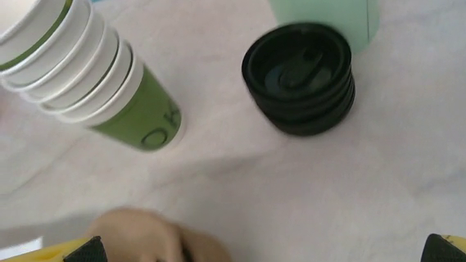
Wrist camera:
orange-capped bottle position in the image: Not in view.
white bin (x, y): Not in frame.
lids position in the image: column 299, row 78
